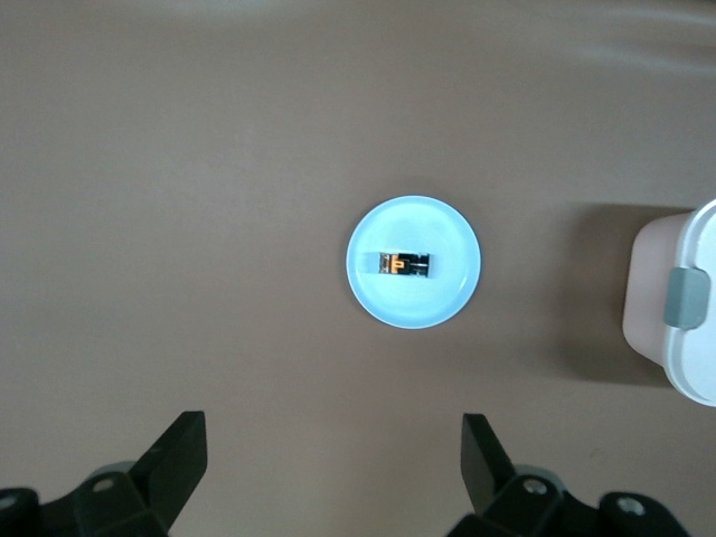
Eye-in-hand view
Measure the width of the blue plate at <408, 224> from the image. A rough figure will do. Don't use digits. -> Nineteen centimetres.
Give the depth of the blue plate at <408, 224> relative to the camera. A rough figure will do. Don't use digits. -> Sixty-one centimetres.
